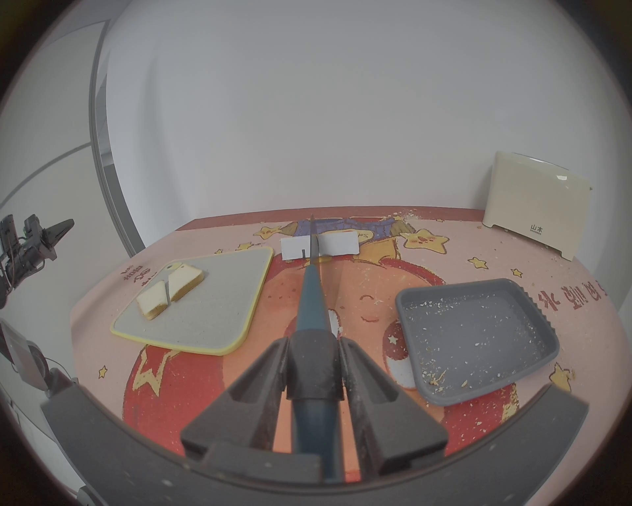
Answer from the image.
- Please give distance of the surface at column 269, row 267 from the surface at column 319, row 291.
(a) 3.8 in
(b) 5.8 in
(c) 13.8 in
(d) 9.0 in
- (b)
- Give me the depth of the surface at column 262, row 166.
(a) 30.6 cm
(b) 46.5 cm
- (b)
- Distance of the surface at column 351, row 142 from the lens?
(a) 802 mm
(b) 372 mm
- (b)
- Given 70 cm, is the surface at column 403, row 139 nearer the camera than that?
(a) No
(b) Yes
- (b)
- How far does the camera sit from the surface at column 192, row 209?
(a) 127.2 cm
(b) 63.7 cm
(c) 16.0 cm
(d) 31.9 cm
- (b)
